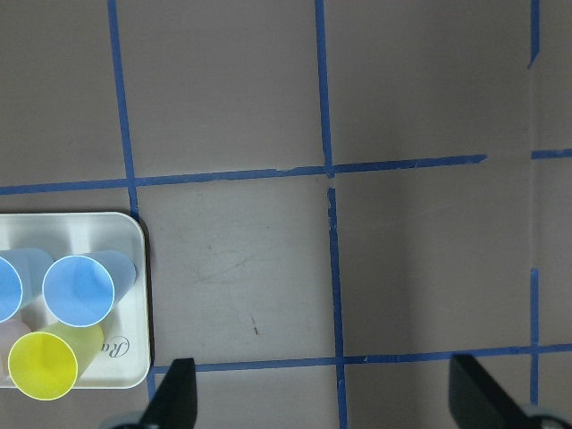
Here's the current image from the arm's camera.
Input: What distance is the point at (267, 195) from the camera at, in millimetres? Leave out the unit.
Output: 492
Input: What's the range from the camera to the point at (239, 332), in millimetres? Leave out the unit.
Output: 512
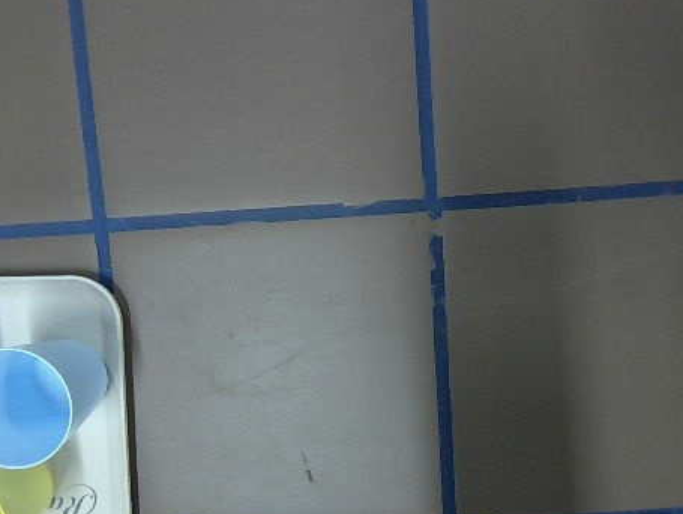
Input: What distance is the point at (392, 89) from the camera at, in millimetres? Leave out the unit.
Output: 482
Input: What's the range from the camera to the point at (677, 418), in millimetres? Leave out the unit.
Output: 491
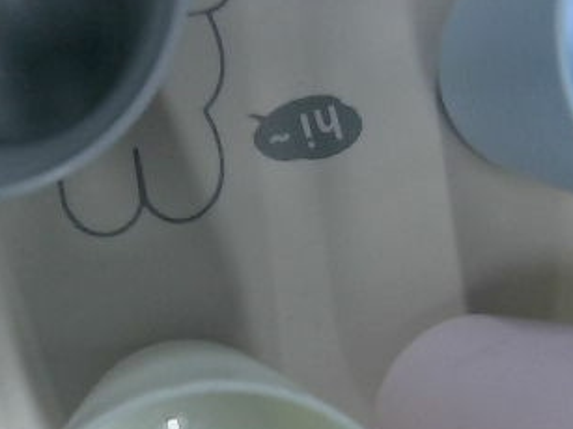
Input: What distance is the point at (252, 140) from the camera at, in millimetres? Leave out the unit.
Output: 232
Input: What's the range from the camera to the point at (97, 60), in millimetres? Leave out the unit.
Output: 223
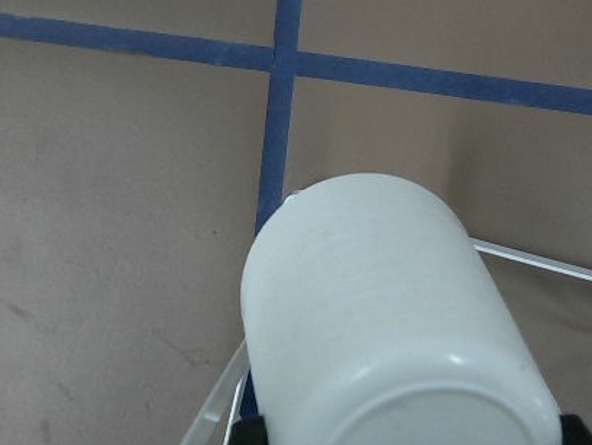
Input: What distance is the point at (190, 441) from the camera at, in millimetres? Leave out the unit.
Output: 311
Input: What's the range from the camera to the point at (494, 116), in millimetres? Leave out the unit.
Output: 265
